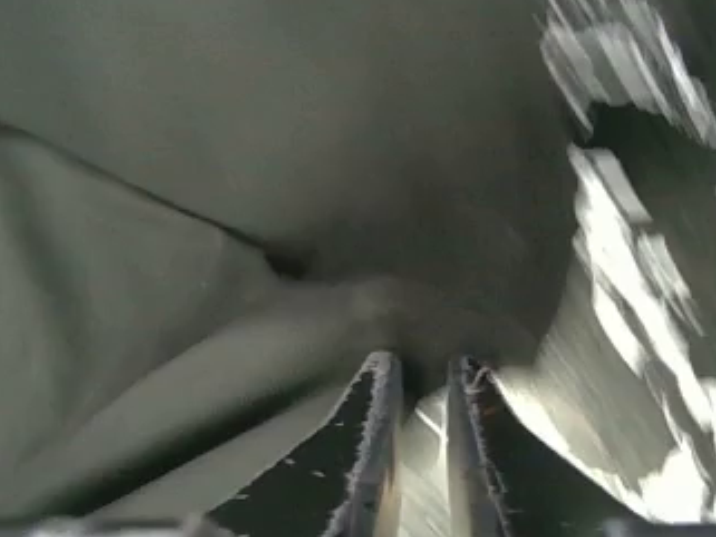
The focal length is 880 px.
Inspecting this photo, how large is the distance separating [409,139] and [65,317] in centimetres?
15.1

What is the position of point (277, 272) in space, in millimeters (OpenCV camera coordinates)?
(-26, 1, 295)

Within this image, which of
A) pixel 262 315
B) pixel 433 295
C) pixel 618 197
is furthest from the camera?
pixel 262 315

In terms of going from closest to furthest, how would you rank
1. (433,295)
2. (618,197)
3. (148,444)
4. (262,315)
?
(618,197) → (433,295) → (262,315) → (148,444)

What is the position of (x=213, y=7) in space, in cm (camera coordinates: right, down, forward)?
(-4.6, -8.4, 28.5)

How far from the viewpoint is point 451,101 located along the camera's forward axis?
26.1 cm

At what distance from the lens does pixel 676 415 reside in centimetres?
25.7

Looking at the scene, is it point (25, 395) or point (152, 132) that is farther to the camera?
point (25, 395)

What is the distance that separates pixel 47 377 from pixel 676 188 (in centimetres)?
23.9

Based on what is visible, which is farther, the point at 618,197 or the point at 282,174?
the point at 282,174

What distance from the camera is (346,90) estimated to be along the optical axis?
27.2 centimetres

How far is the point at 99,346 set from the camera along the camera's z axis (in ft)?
1.08

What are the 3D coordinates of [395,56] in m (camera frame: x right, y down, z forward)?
(0.012, -0.064, 0.265)

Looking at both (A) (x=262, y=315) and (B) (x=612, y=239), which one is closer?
(B) (x=612, y=239)

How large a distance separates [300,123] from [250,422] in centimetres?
10.6

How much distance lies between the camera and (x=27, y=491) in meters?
0.35

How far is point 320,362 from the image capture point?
0.968ft

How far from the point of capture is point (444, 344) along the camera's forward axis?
0.916 ft

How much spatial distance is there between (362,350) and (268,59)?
0.10 meters

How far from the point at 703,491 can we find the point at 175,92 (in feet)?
0.70

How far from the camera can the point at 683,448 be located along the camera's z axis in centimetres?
25.8

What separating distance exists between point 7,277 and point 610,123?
0.23m

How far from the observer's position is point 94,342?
33.0 centimetres
